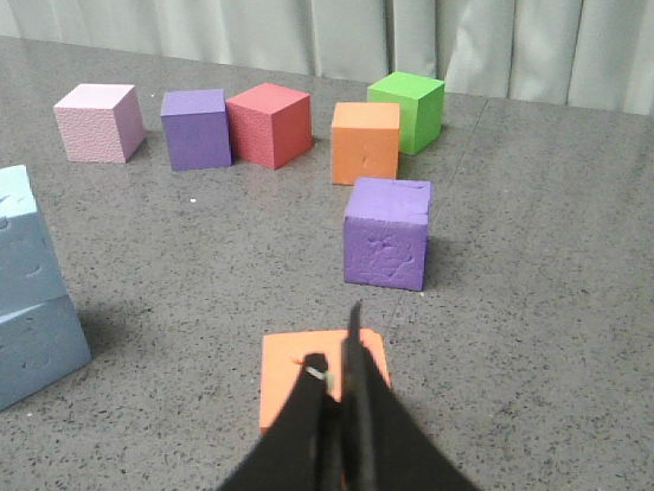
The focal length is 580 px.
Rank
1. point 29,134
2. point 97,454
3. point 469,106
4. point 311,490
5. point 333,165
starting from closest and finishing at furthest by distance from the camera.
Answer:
point 311,490, point 97,454, point 333,165, point 29,134, point 469,106

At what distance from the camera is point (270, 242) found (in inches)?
19.04

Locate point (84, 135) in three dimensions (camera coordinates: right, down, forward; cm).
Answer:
(-24.2, -11.0, 58.6)

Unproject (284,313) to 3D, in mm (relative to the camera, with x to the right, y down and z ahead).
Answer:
(-30, 48, 414)

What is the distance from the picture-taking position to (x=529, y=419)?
0.34m

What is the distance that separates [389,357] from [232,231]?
18.9cm

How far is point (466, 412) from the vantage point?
0.34 metres

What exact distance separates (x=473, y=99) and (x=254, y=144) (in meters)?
0.31

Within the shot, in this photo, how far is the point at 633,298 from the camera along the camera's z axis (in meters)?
0.42

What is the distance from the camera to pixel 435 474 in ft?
0.24

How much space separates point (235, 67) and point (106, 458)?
0.64 m

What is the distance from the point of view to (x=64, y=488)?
31.0 centimetres

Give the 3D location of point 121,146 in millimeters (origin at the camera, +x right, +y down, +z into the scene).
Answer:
(-208, -100, 591)

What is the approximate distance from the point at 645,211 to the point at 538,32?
273mm

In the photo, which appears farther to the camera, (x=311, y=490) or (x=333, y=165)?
(x=333, y=165)

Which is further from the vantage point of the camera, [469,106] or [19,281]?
[469,106]

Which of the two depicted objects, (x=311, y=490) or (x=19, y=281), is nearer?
(x=311, y=490)

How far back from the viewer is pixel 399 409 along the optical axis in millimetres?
89

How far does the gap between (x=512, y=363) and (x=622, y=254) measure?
163 mm

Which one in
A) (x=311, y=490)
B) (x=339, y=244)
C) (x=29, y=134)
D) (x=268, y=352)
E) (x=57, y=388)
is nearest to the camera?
(x=311, y=490)

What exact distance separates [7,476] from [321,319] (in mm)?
203

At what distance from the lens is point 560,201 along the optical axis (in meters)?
0.53

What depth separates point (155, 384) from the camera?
364 mm
